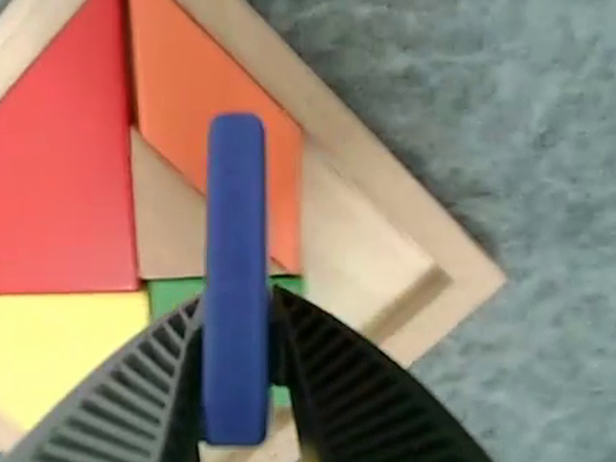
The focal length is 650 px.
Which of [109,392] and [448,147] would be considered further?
[448,147]

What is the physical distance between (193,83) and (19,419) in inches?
3.69

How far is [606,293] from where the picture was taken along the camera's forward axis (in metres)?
0.164

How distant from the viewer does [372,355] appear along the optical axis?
0.104m

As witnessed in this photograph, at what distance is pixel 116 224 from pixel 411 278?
0.069 metres

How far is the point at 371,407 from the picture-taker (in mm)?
93

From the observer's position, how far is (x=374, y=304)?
15.8cm

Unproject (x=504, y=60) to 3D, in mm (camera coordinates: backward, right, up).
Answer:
(-140, 42, 36)

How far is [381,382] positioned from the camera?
9.8cm

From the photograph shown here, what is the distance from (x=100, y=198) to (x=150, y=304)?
0.027 metres

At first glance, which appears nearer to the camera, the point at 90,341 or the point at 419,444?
the point at 419,444

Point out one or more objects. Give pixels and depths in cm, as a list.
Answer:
- yellow triangle (12, 345): 14.9 cm
- red triangle (27, 167): 13.4 cm
- square wooden tray (412, 244): 14.9 cm

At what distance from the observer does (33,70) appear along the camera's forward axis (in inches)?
5.00

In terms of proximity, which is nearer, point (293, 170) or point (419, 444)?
point (419, 444)

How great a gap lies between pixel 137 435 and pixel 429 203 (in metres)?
0.083

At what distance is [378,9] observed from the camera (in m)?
0.134

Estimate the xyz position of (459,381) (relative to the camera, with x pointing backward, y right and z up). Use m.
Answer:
(-0.172, 0.039, -0.039)

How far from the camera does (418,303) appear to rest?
15.4 centimetres
